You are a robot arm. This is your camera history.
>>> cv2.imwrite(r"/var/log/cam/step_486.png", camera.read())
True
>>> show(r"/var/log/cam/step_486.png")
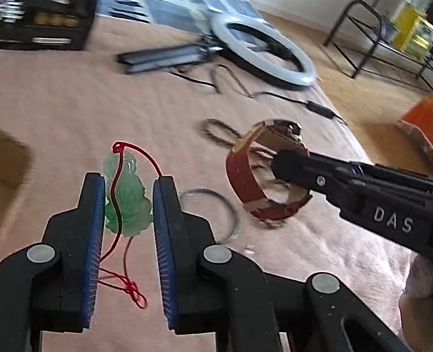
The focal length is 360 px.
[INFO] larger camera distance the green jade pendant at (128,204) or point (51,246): the green jade pendant at (128,204)
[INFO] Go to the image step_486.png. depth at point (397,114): 75.2 inches
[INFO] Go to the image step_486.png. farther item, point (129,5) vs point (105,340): point (129,5)
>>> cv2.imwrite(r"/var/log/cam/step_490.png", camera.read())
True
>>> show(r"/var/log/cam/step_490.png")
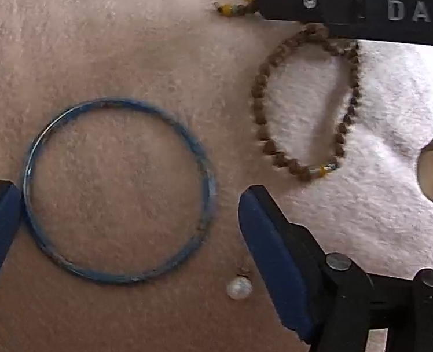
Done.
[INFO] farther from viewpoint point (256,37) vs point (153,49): point (256,37)
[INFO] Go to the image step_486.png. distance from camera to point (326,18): 85.5 inches
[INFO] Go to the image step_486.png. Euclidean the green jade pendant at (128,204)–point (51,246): 1.7 inches
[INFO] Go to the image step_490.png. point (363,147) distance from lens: 6.7 inches
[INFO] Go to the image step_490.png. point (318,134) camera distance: 6.4 inches
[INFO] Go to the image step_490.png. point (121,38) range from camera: 5.6 inches
